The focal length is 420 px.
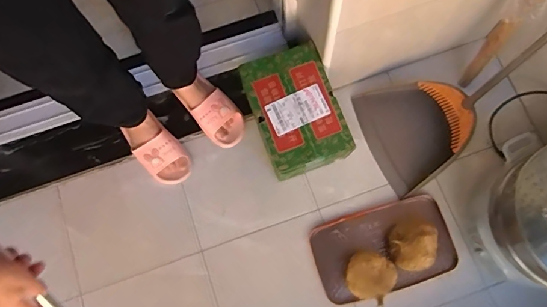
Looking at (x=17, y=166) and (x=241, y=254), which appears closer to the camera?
(x=241, y=254)

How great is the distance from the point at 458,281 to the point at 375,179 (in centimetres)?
29.6

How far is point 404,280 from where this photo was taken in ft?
3.245

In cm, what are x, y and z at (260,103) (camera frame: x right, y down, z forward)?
(-2.9, -11.2, 93.1)

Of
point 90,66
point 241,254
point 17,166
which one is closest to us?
point 90,66

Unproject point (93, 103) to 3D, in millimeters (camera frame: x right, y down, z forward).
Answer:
(-315, -87, 741)

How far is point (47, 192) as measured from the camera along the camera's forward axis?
1.046 m

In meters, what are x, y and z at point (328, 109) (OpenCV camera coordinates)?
(0.121, -0.097, 0.919)

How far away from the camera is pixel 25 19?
0.550 metres

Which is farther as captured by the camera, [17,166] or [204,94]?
[17,166]

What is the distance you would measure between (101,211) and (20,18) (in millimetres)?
577

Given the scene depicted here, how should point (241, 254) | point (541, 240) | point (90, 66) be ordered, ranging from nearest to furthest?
point (90, 66), point (541, 240), point (241, 254)

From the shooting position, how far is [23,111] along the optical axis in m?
1.123

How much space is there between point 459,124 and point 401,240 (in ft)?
0.999

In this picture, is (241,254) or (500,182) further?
(241,254)

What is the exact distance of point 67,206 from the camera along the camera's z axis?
3.424 ft

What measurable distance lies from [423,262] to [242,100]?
572mm

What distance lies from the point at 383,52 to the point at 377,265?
487 millimetres

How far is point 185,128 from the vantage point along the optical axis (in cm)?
108.1

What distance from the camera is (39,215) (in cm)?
101.5

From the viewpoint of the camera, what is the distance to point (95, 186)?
1043mm

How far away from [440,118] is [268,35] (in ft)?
1.609

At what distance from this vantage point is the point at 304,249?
991mm
